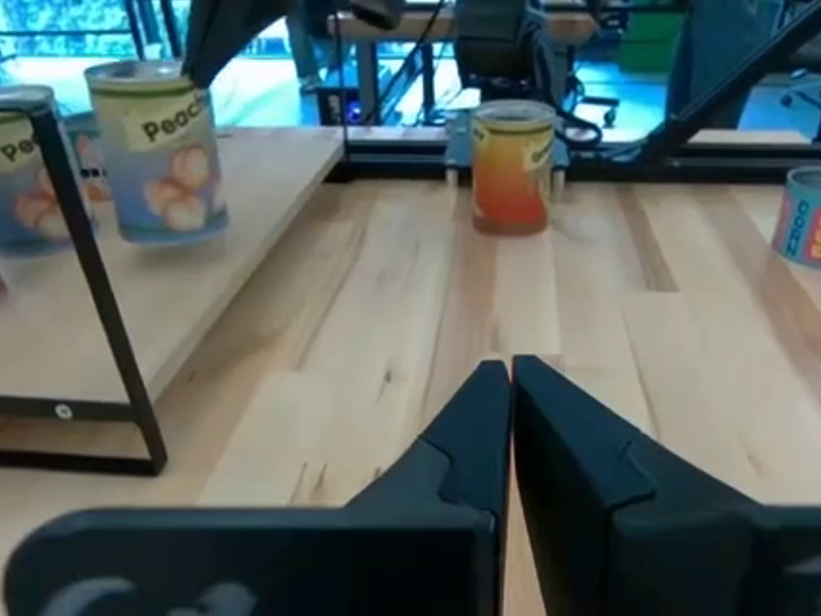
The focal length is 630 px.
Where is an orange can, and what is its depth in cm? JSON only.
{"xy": [512, 124], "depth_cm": 48.1}
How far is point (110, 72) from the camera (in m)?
0.375
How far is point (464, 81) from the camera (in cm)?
62.0
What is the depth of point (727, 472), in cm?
30.0
